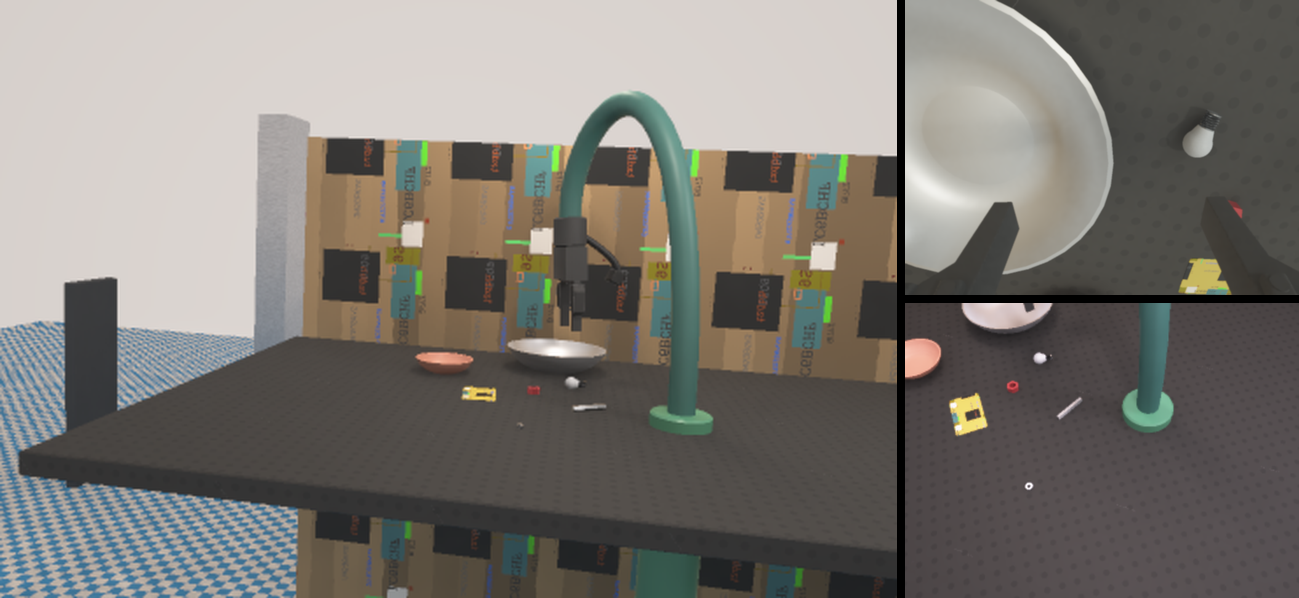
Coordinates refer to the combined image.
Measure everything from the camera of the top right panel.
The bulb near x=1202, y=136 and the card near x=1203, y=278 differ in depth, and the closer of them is the bulb.
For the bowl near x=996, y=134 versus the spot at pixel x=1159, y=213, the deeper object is the spot at pixel x=1159, y=213.
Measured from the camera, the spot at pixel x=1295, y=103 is 19.1 cm away.
